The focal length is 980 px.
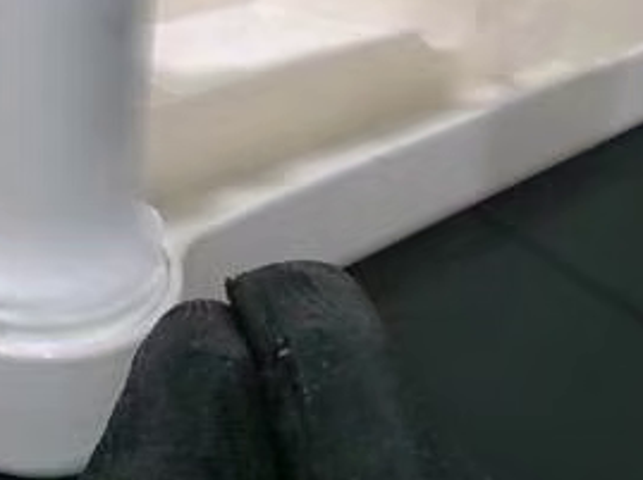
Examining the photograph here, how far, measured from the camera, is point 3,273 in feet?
0.615

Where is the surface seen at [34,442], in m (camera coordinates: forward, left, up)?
(0.198, 0.060, -0.043)

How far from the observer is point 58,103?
0.571 feet

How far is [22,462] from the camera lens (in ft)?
0.657

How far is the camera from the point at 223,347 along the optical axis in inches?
3.05

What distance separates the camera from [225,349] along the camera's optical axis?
0.253ft

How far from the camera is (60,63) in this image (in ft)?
0.558

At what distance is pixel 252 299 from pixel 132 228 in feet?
0.392

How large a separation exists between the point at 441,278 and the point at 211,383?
0.226m

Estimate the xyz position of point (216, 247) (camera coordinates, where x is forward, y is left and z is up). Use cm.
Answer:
(22.4, 2.4, -0.2)

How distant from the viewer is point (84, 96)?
176 millimetres

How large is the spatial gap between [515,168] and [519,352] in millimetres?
83

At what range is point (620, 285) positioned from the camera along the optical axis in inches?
12.20

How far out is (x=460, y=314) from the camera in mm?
282

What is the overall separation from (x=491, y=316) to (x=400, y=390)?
216 mm

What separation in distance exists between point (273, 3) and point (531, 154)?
15.8cm

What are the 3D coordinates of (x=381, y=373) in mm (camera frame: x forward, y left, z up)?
(72, -4, -10)

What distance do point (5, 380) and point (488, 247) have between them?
0.170 m
